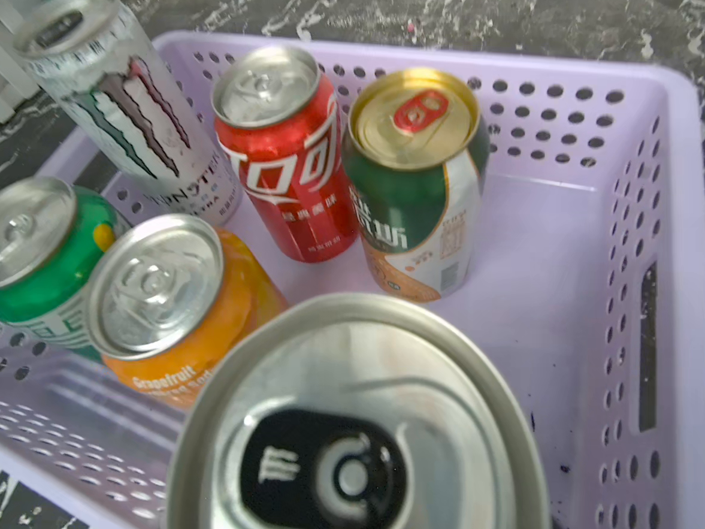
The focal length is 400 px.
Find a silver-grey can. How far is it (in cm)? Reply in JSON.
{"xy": [354, 471], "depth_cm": 6.3}
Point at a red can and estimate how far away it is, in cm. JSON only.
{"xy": [275, 104], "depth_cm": 19.3}
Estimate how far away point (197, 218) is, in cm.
15.9
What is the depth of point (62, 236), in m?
0.170
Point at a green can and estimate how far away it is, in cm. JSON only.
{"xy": [414, 154], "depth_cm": 16.1}
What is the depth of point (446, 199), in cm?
16.5
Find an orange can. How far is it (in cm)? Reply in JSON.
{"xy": [182, 292], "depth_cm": 14.4}
